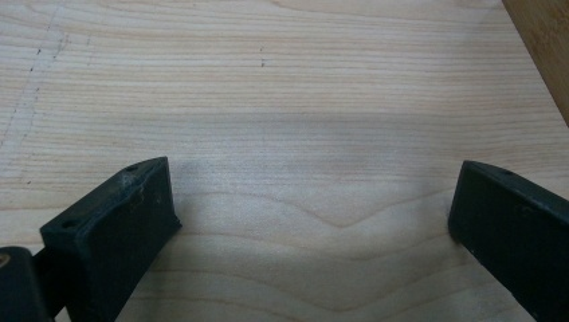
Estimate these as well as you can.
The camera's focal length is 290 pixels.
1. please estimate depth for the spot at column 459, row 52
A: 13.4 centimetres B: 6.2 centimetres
A
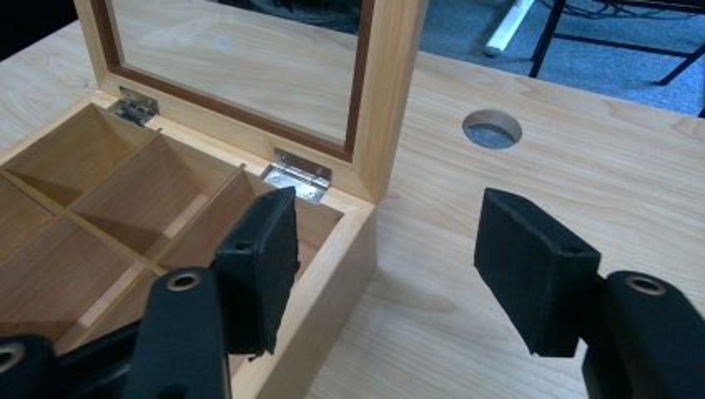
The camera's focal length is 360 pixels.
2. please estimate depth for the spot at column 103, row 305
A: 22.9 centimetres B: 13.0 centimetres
A
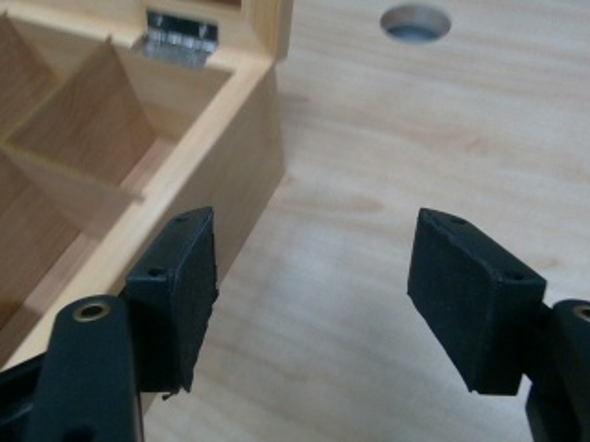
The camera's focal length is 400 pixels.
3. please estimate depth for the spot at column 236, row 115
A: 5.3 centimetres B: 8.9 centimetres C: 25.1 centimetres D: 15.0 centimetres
D
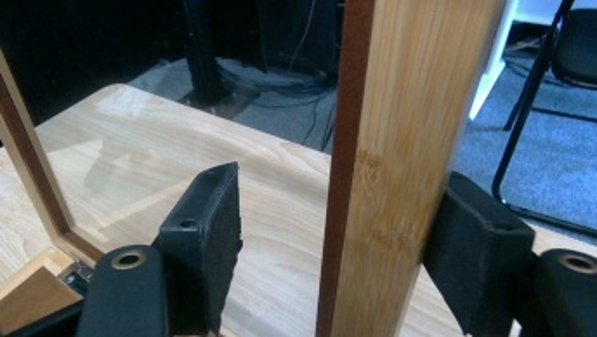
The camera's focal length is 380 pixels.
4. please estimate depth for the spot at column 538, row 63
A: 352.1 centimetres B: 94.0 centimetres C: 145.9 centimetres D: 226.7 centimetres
B
